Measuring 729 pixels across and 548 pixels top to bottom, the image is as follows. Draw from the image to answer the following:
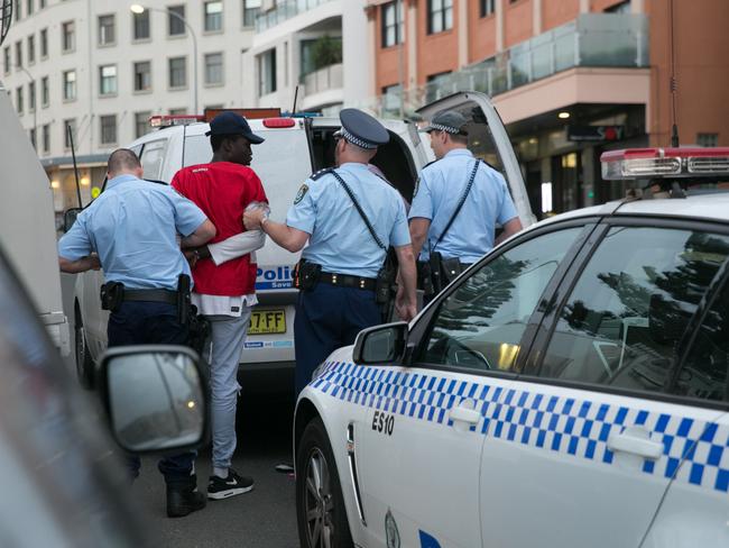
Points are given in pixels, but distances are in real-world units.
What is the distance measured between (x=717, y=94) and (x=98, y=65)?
55.4m

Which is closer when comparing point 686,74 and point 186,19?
point 686,74

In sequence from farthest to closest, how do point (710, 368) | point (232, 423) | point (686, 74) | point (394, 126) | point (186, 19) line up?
point (186, 19) → point (686, 74) → point (394, 126) → point (232, 423) → point (710, 368)

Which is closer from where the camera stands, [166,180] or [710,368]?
[710,368]

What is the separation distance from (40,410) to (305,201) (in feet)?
15.4

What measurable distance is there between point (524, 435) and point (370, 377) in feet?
4.28

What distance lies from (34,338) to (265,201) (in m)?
4.96

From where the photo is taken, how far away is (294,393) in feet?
25.8

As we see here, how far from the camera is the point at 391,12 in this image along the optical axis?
45219 mm

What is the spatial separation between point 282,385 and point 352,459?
306 centimetres

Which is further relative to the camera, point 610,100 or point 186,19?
point 186,19

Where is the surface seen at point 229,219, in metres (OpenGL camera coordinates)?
(-0.71, 0.29, -6.63)

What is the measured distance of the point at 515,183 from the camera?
301 inches

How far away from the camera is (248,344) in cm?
749

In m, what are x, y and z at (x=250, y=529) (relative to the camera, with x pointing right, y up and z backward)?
(-0.55, -1.24, -6.09)

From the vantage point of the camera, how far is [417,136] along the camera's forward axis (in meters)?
8.44

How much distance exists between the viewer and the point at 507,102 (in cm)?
3084

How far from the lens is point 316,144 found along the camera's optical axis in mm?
9258

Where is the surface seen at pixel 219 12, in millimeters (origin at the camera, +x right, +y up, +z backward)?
(-8424, 15124, -72875)

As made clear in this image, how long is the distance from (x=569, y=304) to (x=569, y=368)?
0.65 ft

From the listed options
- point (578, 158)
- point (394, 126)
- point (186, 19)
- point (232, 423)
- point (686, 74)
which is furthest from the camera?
point (186, 19)

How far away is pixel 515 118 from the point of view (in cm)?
3097

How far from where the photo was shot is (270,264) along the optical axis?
749 centimetres
